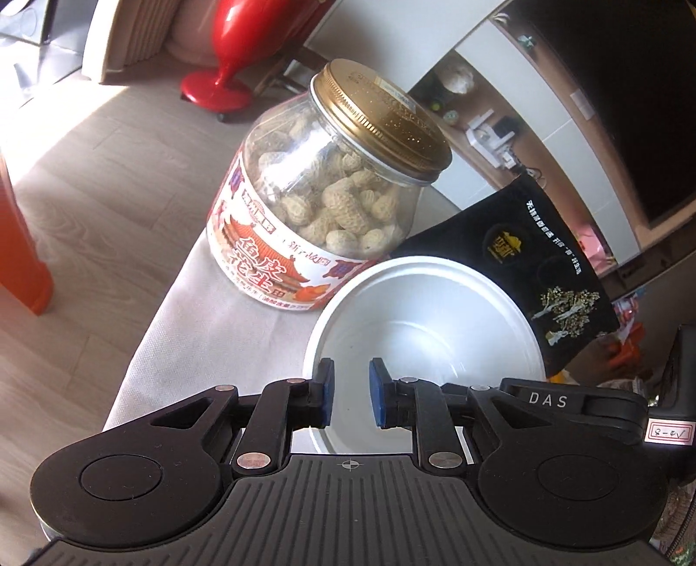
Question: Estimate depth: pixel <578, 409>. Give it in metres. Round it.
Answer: approx. 0.12 metres

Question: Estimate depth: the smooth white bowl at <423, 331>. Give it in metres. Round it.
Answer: approx. 0.21 metres

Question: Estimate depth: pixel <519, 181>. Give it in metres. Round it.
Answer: approx. 0.21 metres

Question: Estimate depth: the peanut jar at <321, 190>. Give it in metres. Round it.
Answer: approx. 0.16 metres

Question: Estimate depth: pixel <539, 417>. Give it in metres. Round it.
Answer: approx. 0.07 metres

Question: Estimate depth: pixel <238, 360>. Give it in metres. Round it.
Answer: approx. 0.19 metres

